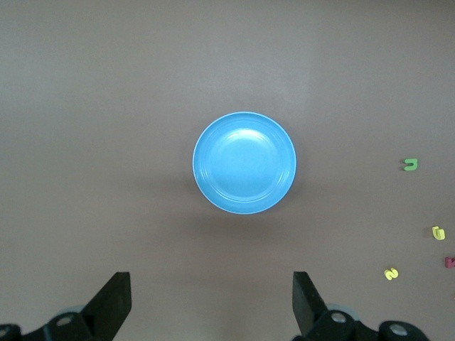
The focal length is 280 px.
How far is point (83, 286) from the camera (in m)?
0.610
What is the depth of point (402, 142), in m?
0.528
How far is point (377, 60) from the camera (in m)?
0.505
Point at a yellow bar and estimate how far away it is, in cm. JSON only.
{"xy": [439, 232], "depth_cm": 54.7}
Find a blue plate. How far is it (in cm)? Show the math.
Location: (244, 163)
Edges: (192, 163), (296, 163)
Size in the image = 296 - 192 = 104 px
True size ≈ 19.9 cm
Depth = focal length × true size / size in the image = 280 × 19.9 / 104 = 53.6 cm
